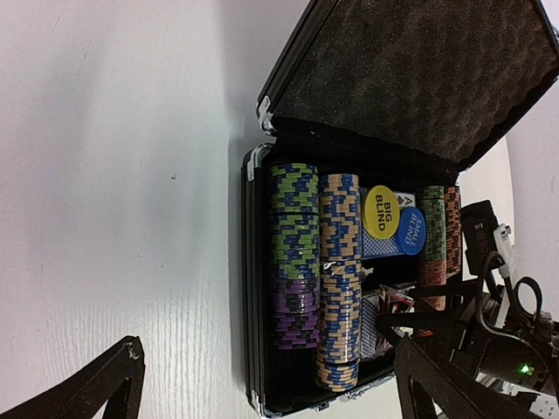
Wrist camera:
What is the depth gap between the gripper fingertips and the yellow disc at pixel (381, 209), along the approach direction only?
0.173 meters more.
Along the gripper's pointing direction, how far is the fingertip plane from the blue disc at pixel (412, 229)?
0.182 meters forward.
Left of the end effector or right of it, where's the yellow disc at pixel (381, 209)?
I'm going with right.
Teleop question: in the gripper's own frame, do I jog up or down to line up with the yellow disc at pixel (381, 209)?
Go down.
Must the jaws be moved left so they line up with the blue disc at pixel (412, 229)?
nope
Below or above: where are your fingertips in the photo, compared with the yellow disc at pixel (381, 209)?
In the photo, the fingertips are below the yellow disc at pixel (381, 209).
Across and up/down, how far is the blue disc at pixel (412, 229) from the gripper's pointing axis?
Move 0.145 meters right and 0.055 meters down.
